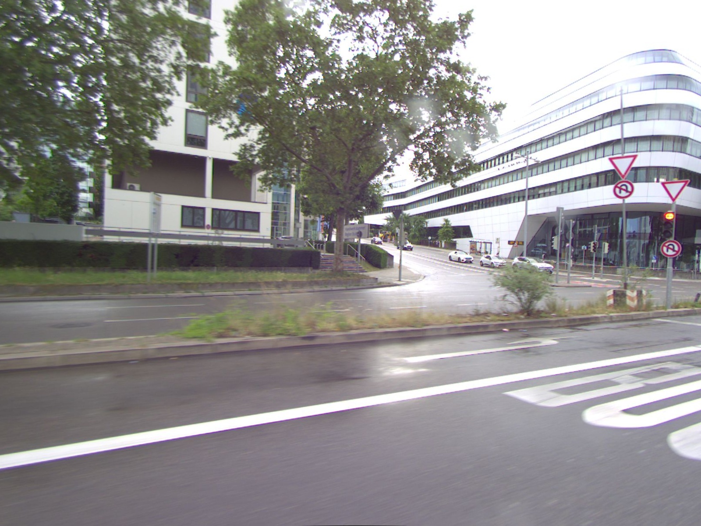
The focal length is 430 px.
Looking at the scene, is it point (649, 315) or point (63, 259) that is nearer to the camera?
point (649, 315)

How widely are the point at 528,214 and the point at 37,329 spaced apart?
246 ft

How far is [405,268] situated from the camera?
134ft

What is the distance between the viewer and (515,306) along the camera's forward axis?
1124cm

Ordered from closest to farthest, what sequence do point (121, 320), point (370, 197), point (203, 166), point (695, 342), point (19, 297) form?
point (695, 342) < point (121, 320) < point (19, 297) < point (203, 166) < point (370, 197)

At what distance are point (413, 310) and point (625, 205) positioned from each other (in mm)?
62614

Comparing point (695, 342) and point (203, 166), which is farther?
point (203, 166)

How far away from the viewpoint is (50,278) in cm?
1614

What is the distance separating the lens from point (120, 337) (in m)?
7.09

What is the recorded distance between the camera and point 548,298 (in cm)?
1274

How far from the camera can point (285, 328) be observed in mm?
7702

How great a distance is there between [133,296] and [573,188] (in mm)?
61140

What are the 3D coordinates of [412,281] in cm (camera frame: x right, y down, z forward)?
(421, 117, 2895)

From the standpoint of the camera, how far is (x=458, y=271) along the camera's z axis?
41430mm

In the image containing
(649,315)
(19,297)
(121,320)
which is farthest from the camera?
(19,297)

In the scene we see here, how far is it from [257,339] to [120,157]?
16624 millimetres

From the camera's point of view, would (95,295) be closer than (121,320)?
No

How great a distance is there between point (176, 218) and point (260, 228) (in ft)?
21.8

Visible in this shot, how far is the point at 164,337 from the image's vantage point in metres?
7.13

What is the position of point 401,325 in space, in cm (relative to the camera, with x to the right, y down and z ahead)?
(106, 123, 890)

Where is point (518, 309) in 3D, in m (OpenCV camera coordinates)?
(4.37, 1.15, 11.09)

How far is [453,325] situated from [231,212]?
29.9m

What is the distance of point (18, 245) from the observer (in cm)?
2114
